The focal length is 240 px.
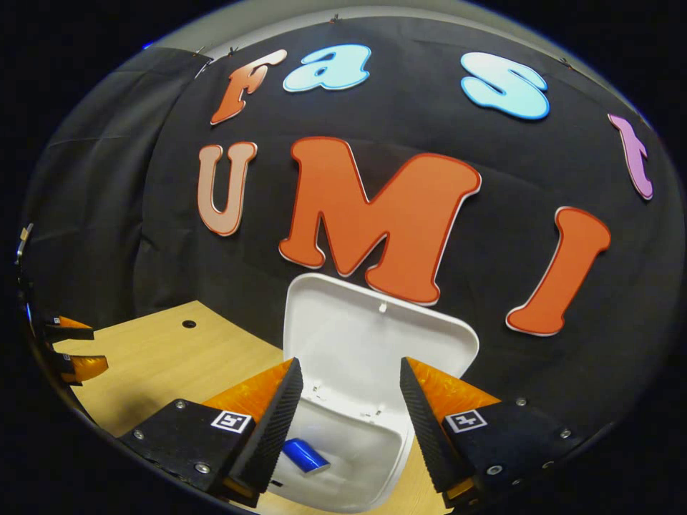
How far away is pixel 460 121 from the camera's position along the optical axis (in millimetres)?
281

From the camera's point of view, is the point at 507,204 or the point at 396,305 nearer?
the point at 396,305

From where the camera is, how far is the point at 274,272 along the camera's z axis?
0.539 m

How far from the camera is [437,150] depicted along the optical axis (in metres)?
0.314

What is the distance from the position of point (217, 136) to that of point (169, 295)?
704 mm

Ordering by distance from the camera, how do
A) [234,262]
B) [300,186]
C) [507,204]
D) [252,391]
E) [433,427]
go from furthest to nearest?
[234,262]
[300,186]
[507,204]
[252,391]
[433,427]

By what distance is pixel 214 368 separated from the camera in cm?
50.9

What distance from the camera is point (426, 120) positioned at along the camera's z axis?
0.305 metres

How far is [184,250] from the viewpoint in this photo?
0.721 m

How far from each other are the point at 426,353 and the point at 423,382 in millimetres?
94

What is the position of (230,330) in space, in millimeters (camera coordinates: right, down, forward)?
(-406, 291, 712)

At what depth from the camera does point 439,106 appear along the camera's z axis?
286mm

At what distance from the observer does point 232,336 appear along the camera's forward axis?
2.231ft

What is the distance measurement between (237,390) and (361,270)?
35.6 cm

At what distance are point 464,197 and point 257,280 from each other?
526mm

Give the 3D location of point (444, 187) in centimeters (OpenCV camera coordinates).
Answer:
(16.0, -12.9, 32.5)

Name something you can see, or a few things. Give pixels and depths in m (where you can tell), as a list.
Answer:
- lid [377,335]: 0.203 m
- counter [175,358]: 0.482 m
- bin [383,466]
- black cloth wall [104,214]
- blue can [303,455]

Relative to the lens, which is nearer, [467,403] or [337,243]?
[467,403]
